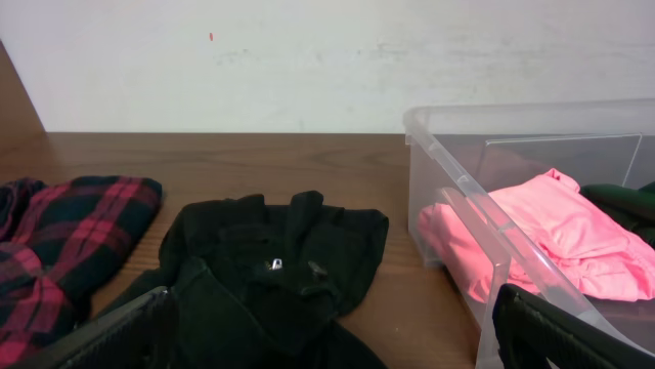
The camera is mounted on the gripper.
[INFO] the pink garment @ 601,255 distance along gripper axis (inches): 5.7
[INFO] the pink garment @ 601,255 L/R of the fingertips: right
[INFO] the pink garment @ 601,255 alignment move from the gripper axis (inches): 8.7 right; 3.8 down
